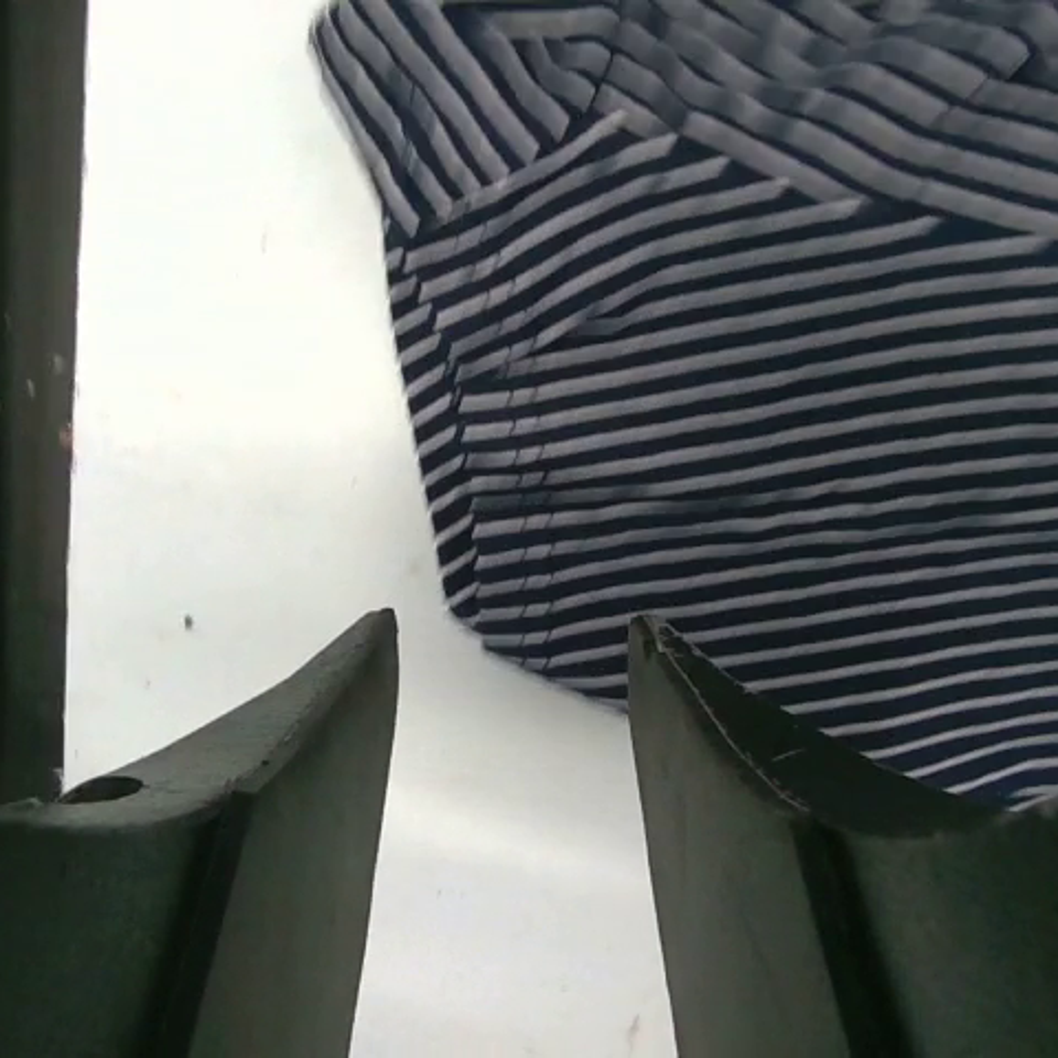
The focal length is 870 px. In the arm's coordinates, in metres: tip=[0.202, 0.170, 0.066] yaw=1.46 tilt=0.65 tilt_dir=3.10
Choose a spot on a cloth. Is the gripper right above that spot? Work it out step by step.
Cloth: pixel (803, 309)
Going straight down, the gripper lands at: (523, 557)
Offset right in the picture: about 0.058 m
Offset up in the picture: about 0.055 m
Picture right, in the arm's axes = (cos(yaw), sin(yaw)) = (cos(1.46), sin(1.46)) = (0.111, 0.994)
Picture up, in the arm's axes = (-sin(yaw), cos(yaw)) = (-0.994, 0.111)
Move = offset right * picture right + offset up * picture up = 0.058 * (0.111, 0.994) + 0.055 * (-0.994, 0.111) = (-0.048, 0.064) m
Target = tip + move = (0.202, 0.170) + (-0.048, 0.064) = (0.154, 0.234) m
Distance to move = sqrt((-0.048)^2 + 0.064^2) = 0.080 m
Lined up (within 0.02 m)? 0.080 >= 0.02, so no
